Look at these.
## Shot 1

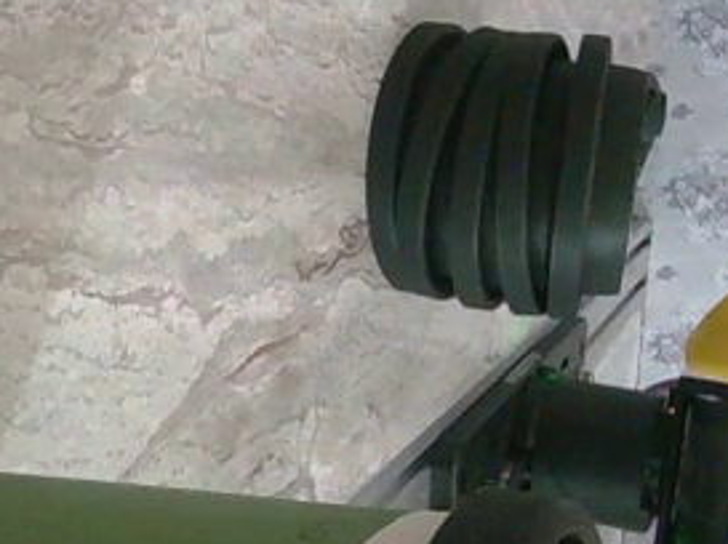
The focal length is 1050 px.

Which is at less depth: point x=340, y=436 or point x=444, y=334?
point x=340, y=436

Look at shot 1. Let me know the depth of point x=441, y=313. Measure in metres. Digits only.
0.393

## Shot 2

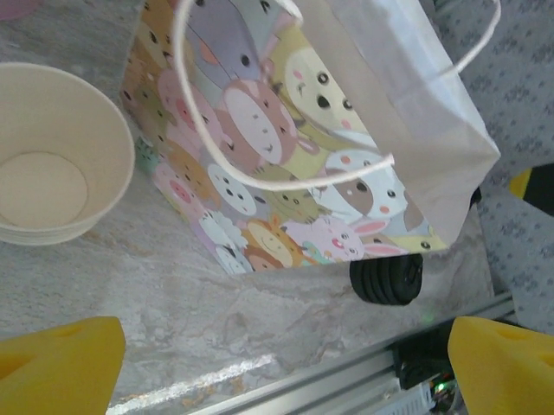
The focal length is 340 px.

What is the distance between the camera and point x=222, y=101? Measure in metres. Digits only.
0.201

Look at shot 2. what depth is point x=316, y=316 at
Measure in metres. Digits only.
0.457

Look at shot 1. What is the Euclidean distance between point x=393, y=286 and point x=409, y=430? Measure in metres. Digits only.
0.061

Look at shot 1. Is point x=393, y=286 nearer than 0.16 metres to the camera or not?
No

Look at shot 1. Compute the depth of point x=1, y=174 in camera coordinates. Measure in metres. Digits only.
0.180

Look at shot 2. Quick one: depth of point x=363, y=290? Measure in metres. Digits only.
0.488

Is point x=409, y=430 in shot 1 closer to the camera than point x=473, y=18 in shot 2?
Yes

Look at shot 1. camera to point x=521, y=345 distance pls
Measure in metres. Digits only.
0.495

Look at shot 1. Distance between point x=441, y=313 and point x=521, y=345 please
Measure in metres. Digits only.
0.113

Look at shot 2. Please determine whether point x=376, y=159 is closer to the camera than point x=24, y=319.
Yes

